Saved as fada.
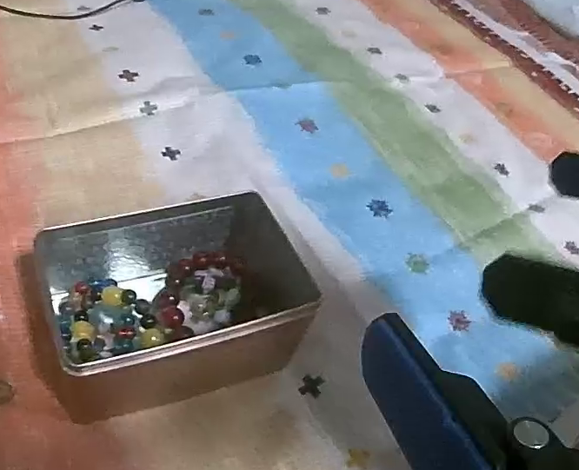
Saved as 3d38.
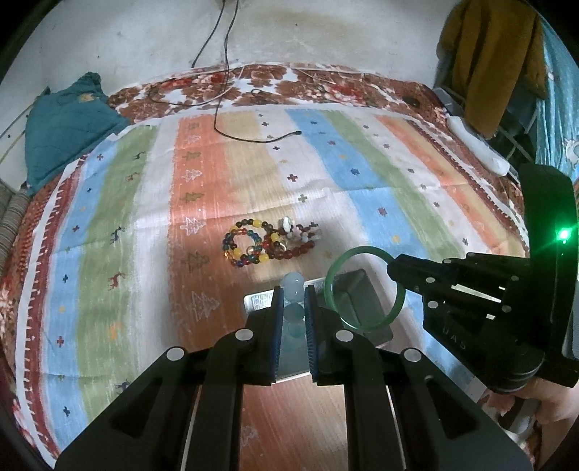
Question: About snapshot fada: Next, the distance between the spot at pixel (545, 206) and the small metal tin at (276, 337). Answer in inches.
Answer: They're about 15 inches apart.

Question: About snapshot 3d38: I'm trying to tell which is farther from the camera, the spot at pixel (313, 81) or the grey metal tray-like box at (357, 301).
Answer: The spot at pixel (313, 81) is further away.

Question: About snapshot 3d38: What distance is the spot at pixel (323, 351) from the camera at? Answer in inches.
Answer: Its depth is about 3 inches.

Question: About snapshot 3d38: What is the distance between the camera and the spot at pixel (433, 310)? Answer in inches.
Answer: It's roughly 4 inches from the lens.

